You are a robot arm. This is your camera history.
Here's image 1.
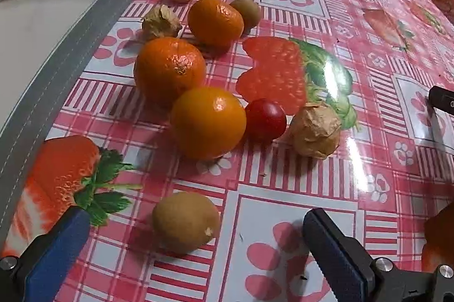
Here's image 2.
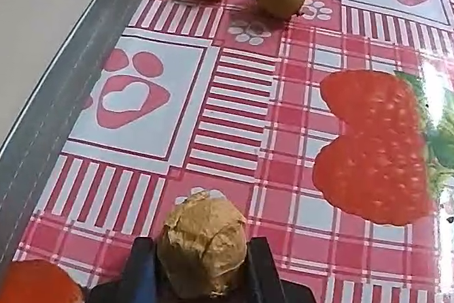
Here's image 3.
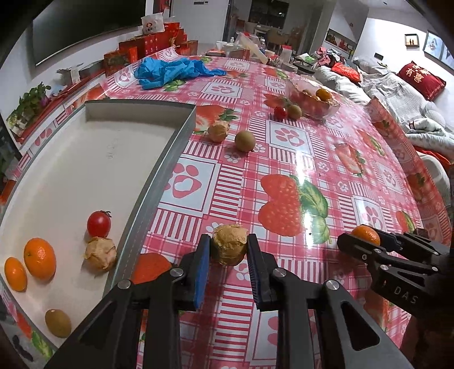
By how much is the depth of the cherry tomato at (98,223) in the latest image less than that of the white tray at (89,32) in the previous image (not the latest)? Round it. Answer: 4 cm
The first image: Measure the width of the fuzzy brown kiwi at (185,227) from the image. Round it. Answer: Around 3 cm
